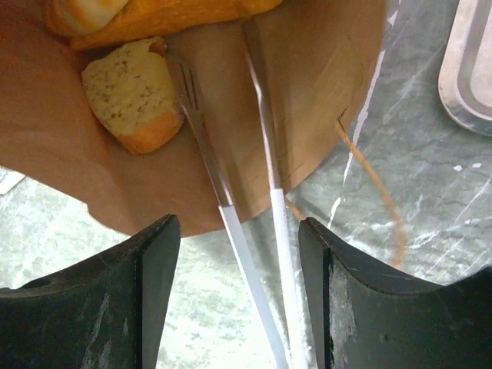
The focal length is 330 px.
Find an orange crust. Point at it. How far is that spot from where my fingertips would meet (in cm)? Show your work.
Where the fingertips would meet: at (239, 224), depth: about 14.9 cm
Orange crust: at (158, 131), depth: about 28.8 cm
Ahead = object depth - fingertip depth = 28.8 - 14.9 = 13.9 cm
Right of the fingertips: about -7.5 cm
Down from the fingertips: about -6.3 cm
Distance = sqrt(ahead^2 + right^2 + down^2) = sqrt(13.9^2 + (-7.5)^2 + (-6.3)^2) = 17.0 cm
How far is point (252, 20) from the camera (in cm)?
28.6
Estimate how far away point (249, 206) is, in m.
0.279
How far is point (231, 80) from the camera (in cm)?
29.2
